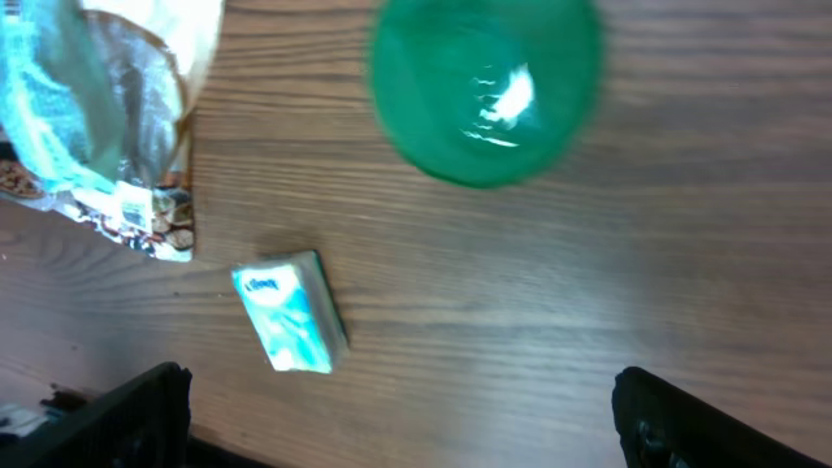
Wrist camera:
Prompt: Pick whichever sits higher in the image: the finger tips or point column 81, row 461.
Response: the finger tips

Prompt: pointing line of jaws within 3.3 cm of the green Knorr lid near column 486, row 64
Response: no

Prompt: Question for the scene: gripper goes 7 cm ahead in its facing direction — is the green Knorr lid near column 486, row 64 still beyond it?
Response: no

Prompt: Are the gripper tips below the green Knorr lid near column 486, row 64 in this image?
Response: yes

